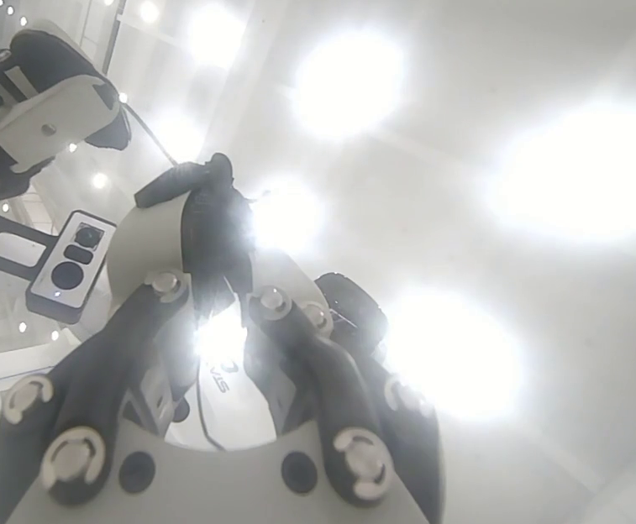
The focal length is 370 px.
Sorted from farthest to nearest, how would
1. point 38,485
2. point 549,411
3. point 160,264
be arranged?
point 549,411
point 160,264
point 38,485

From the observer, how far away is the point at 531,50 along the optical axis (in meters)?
3.10

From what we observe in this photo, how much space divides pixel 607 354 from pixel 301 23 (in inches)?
153.86

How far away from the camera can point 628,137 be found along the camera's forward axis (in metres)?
3.02

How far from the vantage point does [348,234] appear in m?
3.93

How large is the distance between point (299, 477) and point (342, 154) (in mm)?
3920

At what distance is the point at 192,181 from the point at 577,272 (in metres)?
3.73

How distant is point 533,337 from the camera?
357.4 centimetres

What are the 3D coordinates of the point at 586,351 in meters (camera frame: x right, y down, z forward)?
(1.903, 0.606, 3.532)

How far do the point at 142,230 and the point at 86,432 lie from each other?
0.201 feet

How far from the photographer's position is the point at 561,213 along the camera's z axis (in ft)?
10.71

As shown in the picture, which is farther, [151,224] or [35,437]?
[151,224]

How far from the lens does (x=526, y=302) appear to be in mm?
3504

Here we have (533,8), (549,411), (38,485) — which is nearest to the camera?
(38,485)

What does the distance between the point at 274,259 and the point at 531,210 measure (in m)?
3.59

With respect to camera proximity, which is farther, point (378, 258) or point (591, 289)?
point (378, 258)

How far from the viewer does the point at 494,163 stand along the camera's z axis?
10.913 ft

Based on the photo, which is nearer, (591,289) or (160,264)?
(160,264)

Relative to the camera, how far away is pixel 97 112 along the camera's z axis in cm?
12.2

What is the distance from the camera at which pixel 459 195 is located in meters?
3.46

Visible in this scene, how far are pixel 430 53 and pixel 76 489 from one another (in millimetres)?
3908

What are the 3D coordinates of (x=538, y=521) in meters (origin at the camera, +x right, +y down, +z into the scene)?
(1.821, 2.221, 4.313)

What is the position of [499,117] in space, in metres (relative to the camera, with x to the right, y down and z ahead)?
(1.369, -1.178, 3.253)
